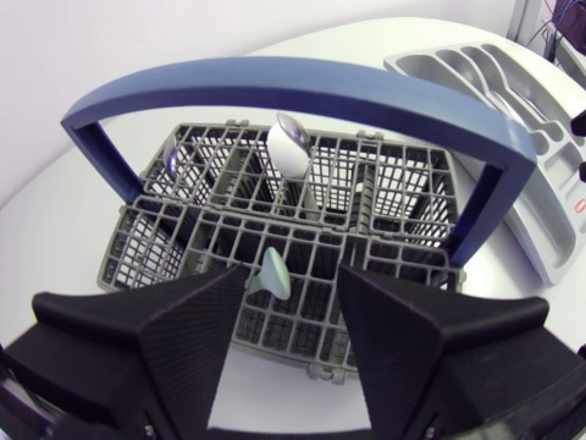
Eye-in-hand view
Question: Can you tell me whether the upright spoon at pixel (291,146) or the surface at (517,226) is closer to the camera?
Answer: The upright spoon at pixel (291,146) sits closer.

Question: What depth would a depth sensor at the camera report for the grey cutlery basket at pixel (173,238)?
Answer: Estimated at 15.9 cm.

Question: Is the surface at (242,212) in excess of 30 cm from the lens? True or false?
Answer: False

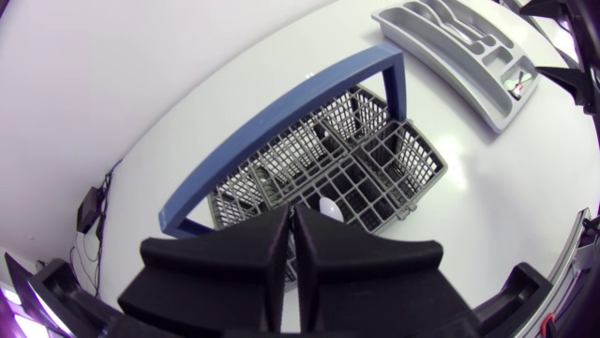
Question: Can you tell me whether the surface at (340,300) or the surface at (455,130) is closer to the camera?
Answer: The surface at (340,300) sits closer.

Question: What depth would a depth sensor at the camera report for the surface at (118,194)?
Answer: Estimated at 53.7 cm.

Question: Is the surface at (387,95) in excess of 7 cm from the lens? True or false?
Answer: True

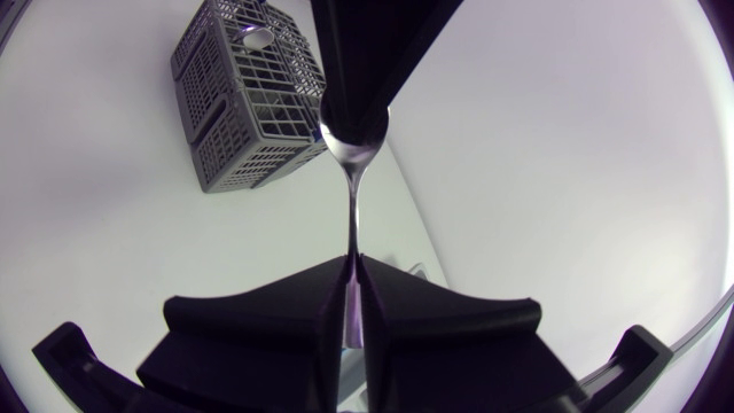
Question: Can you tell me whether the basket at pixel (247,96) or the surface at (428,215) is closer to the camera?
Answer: The basket at pixel (247,96) sits closer.

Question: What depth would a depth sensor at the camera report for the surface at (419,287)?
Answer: Estimated at 6.2 cm.

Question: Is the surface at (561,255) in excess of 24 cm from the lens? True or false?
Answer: True

